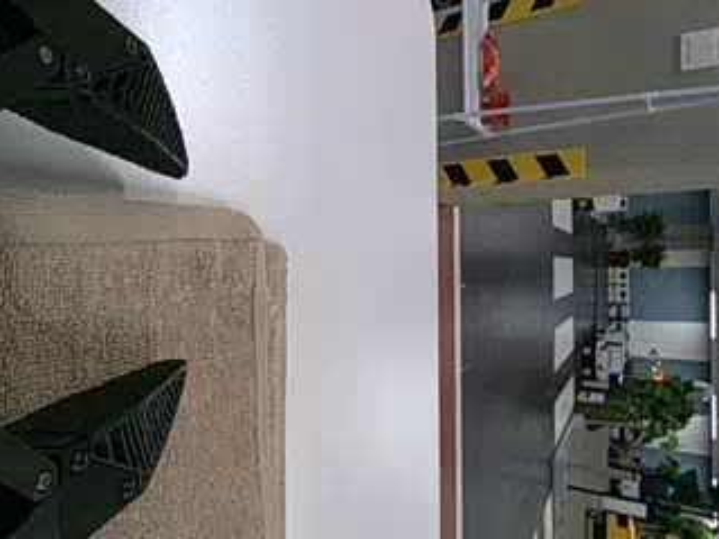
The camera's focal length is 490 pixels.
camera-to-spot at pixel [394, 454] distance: 0.39 metres
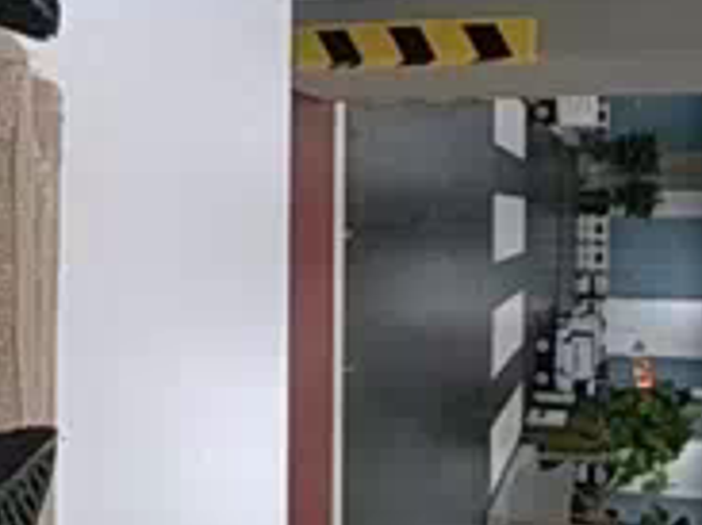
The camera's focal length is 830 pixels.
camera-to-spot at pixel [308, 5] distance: 2.09 metres
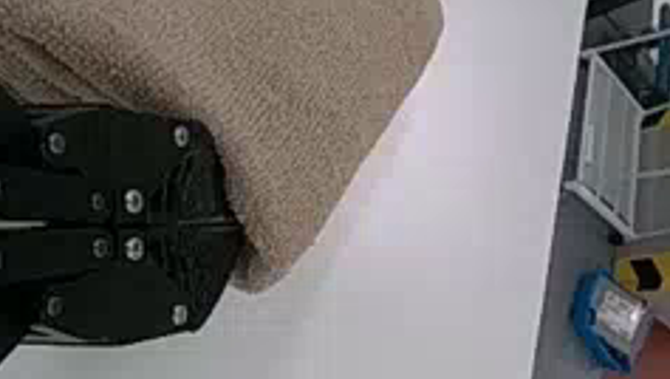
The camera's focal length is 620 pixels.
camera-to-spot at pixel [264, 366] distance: 0.26 metres
